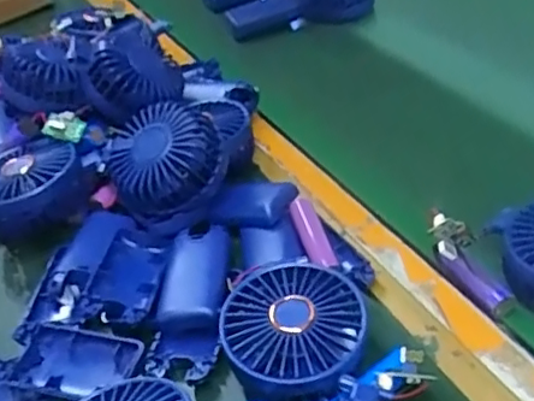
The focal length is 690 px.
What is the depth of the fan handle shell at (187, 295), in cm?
47.3
